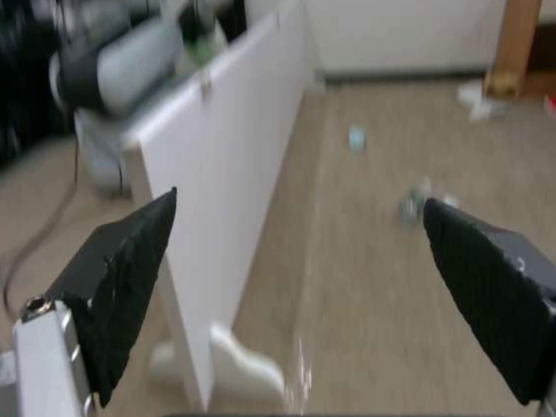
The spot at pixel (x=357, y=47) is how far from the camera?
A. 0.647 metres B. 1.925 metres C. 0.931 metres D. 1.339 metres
B
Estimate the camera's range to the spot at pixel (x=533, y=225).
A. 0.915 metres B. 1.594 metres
A
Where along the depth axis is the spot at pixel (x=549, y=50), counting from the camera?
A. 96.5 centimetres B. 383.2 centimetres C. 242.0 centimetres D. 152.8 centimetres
D
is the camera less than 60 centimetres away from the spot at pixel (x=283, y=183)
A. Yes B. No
B
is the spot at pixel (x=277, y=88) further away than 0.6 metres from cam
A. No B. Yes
B
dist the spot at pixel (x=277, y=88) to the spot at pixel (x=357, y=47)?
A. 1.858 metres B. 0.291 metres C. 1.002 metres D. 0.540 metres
C
